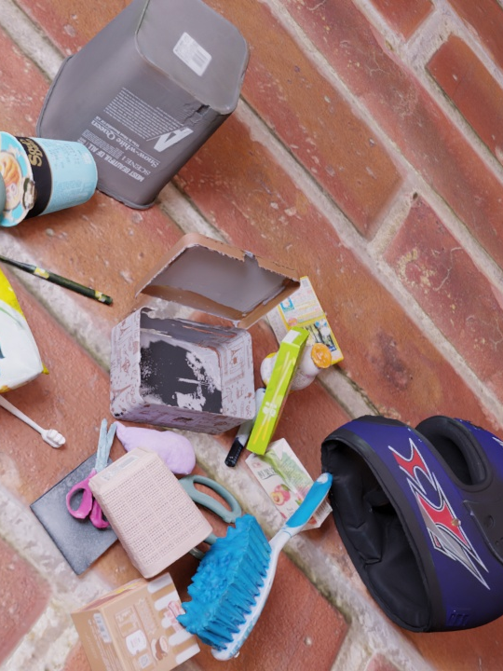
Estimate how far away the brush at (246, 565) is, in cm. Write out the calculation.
Edge pixels: (323, 473), (219, 660)
Physical size across the view: about 25.4 cm
Size in the image = sqrt((323 - 219)^2 + (660 - 473)^2) = 214 px
Focal length: about 850 px
Distance from the camera = focal length * physical size / size in the image = 850 * 25.4 / 214 = 100.9 cm
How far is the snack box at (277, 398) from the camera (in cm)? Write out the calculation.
Edge pixels: (298, 328), (254, 453)
Physical size across the view: about 17.4 cm
Size in the image = sqrt((298 - 254)^2 + (453 - 328)^2) = 133 px
Distance from the camera = focal length * physical size / size in the image = 850 * 17.4 / 133 = 111.2 cm
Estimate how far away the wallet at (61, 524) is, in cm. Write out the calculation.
Edge pixels: (60, 479), (108, 549)
Physical size across the view: about 9.7 cm
Size in the image = sqrt((108 - 60)^2 + (549 - 479)^2) = 85 px
Distance from the camera = focal length * physical size / size in the image = 850 * 9.7 / 85 = 97.0 cm
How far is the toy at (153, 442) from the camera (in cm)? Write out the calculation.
Edge pixels: (114, 423), (196, 461)
Physical size across the view: about 11.0 cm
Size in the image = sqrt((196 - 114)^2 + (461 - 423)^2) = 90 px
Distance from the camera = focal length * physical size / size in the image = 850 * 11.0 / 90 = 103.9 cm
